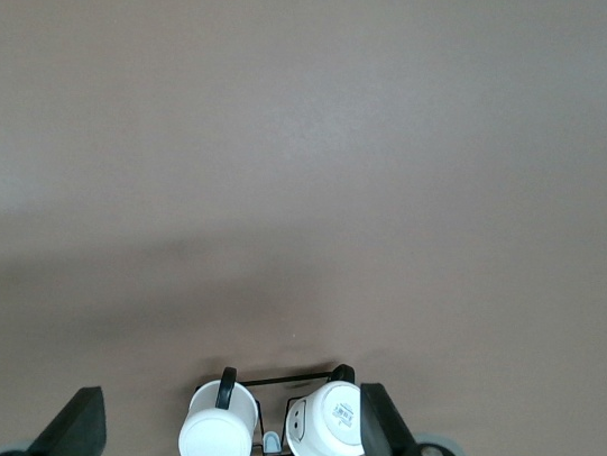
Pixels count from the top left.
Query: How far would my fingertips travel in a straight line to get to the cup @ (218, 429)? Measure in centimetres.
Result: About 37.7 cm from the cup @ (218, 429).
